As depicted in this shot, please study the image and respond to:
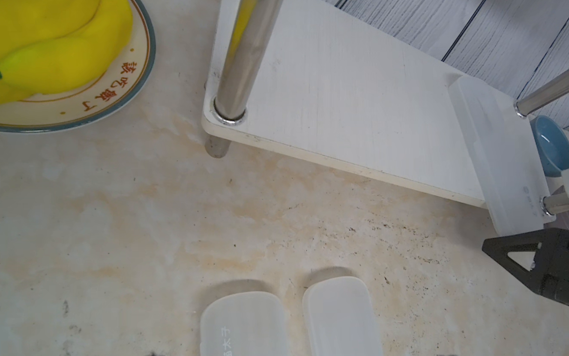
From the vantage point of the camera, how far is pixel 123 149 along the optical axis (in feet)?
0.874

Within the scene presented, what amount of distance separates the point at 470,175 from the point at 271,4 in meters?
0.314

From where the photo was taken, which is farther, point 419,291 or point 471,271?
point 471,271

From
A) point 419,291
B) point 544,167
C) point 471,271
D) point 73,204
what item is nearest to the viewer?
point 73,204

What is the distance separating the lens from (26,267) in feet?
0.686

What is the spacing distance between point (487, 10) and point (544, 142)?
0.260m

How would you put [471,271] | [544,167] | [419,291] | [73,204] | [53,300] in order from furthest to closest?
[544,167] > [471,271] > [419,291] > [73,204] > [53,300]

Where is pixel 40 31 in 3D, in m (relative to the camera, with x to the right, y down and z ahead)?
(-0.168, -0.093, 0.212)

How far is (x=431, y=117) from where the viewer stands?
1.185 feet

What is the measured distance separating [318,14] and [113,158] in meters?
0.261

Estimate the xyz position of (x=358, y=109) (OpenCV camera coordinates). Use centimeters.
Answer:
(8.0, -6.8, 31.4)

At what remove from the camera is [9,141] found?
0.235 m

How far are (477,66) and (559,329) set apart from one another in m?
0.447

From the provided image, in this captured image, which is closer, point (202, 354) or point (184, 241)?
point (202, 354)

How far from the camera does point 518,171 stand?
39.8cm

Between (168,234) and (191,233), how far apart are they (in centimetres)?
1.9

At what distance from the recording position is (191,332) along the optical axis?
0.233 meters

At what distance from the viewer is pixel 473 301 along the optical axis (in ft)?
1.202

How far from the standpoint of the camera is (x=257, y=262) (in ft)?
0.907

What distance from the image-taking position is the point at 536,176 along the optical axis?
1.356 ft

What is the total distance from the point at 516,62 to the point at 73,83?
0.706 m

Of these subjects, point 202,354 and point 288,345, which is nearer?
point 202,354

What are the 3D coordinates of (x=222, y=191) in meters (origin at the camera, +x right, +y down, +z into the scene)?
(-0.061, 0.014, 0.288)
